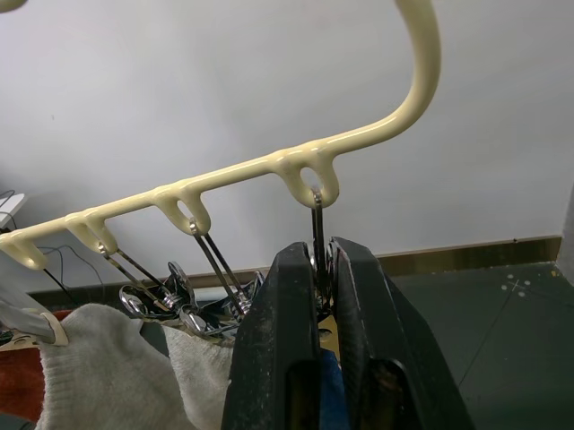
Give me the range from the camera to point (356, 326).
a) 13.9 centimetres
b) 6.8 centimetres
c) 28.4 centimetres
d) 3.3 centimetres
b)
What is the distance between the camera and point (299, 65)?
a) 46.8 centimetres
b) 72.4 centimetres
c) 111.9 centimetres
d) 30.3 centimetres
b)
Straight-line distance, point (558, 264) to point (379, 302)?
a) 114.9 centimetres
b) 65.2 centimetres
a)
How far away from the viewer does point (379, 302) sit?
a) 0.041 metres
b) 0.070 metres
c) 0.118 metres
b)
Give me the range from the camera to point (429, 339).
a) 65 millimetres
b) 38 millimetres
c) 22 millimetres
a)
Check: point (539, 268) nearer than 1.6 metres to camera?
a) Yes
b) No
a)
